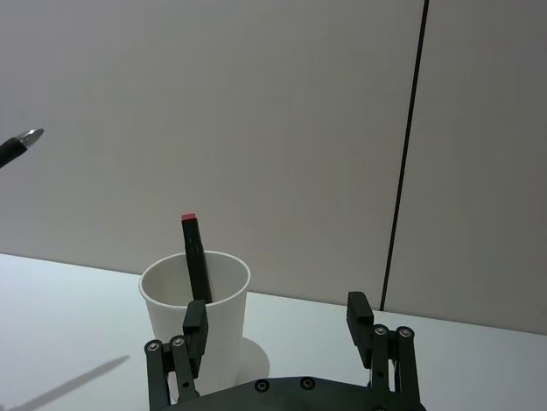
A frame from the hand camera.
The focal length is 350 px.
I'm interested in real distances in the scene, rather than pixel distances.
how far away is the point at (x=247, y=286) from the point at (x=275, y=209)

16.3 centimetres

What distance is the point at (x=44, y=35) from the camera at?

40.9 centimetres

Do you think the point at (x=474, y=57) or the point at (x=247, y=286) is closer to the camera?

the point at (x=247, y=286)

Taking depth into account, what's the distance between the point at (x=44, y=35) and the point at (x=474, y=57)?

48.0 centimetres

